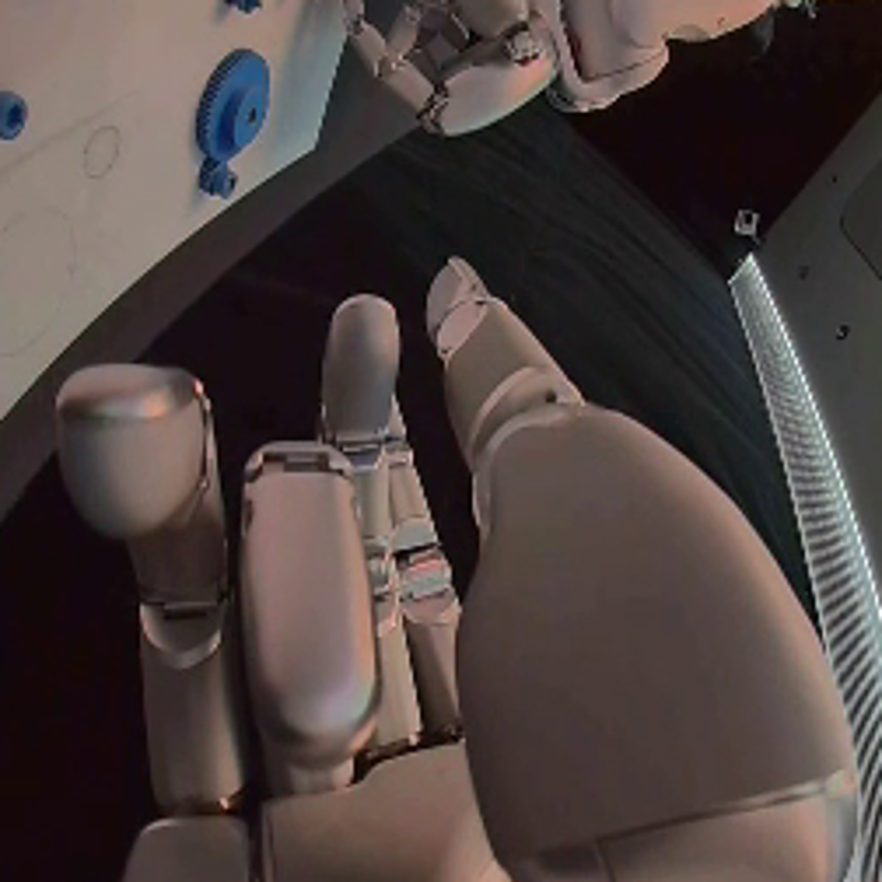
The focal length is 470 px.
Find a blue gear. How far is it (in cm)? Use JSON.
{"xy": [236, 96], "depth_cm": 22.3}
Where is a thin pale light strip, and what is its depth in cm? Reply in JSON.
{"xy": [845, 579], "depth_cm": 138.6}
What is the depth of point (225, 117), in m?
0.226
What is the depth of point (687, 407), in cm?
159.8
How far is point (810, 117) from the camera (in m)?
2.201
